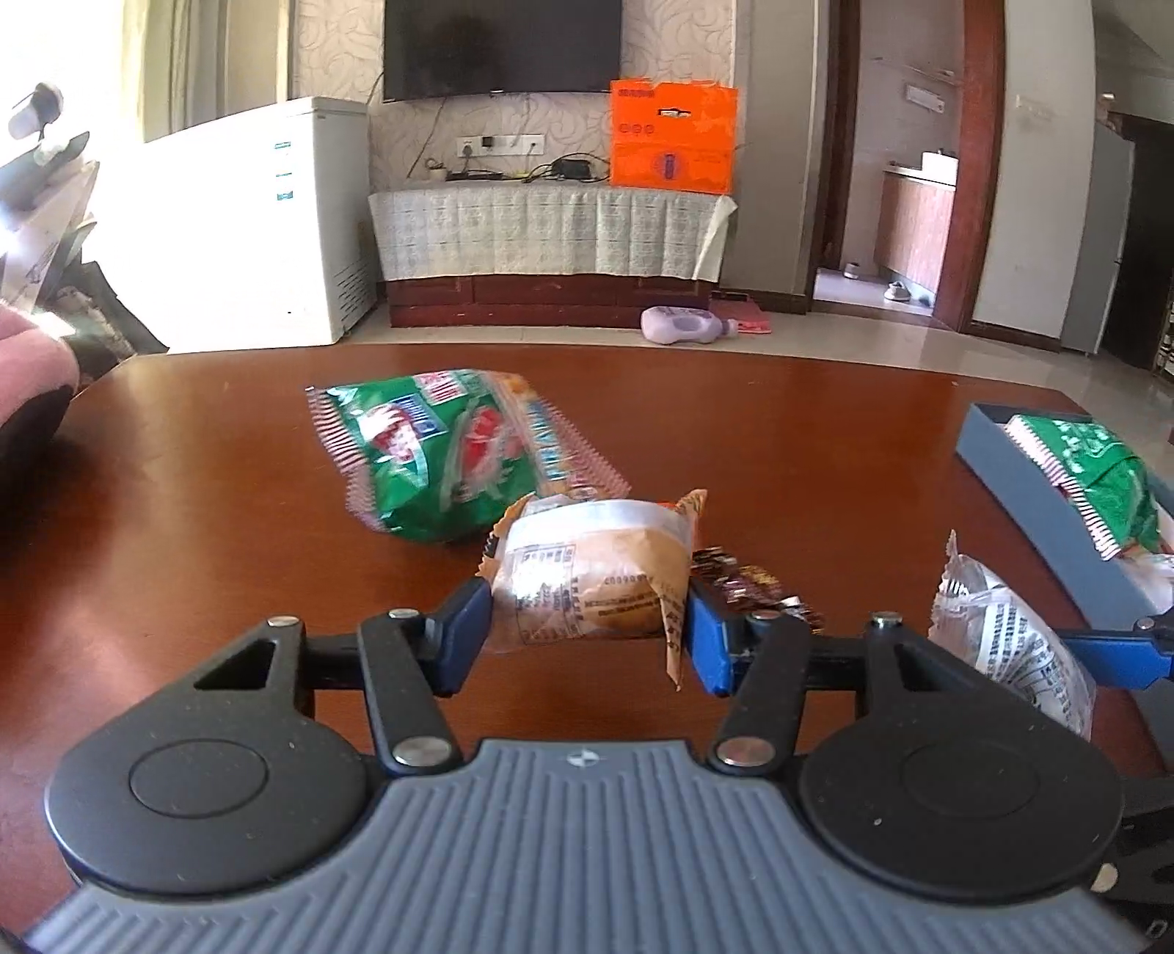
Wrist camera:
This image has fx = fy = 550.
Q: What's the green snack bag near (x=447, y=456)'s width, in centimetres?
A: 7.7 centimetres.
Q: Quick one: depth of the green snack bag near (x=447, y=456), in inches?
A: 8.9 inches.
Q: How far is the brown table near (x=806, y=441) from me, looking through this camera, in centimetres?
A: 34.0 centimetres.
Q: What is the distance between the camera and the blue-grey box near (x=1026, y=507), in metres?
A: 0.252 metres.
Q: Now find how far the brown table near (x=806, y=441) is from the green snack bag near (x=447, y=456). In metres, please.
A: 0.233 metres.
